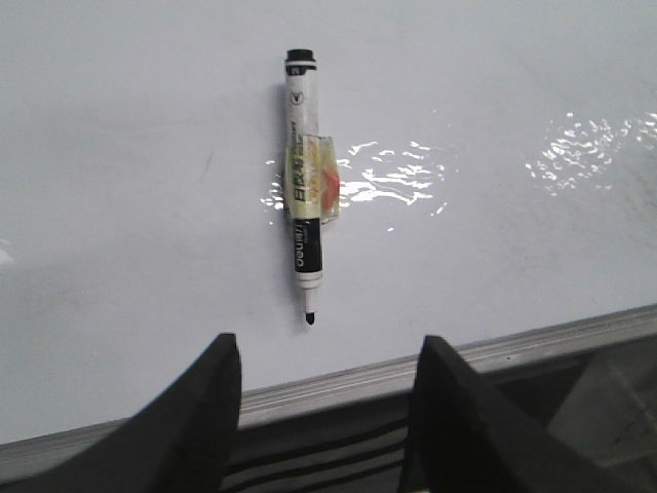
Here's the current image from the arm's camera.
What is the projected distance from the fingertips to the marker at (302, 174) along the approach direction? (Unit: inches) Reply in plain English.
To be level with the marker at (302, 174), the gripper must still advance 5.5 inches.

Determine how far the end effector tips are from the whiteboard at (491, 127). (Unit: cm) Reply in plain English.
From the fingertips, the distance to the whiteboard at (491, 127) comes to 21.2 centimeters.

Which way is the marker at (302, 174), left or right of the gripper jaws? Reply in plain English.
Aligning the TCP with the marker at (302, 174) requires a shift to the left.

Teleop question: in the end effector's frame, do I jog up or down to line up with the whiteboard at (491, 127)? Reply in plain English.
In the gripper frame, the vertical direction toward the whiteboard at (491, 127) is up.

